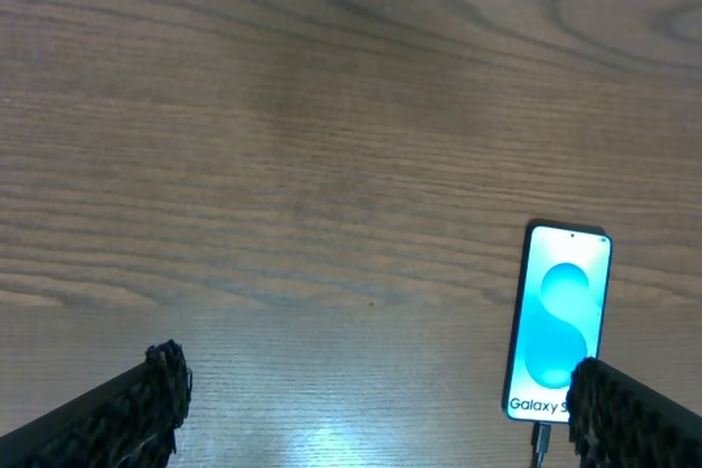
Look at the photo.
<question>How far laterally do the gripper fingers have to travel to be aligned with the phone at (567, 248)? Reply in plain English.</question>
<answer>Probably 6.0 inches to the right.</answer>
<question>Tool tip moves 4 inches along its heading. Still short of the phone at (567, 248) afterwards? Write 1 for yes and 0 for no.</question>
<answer>1</answer>
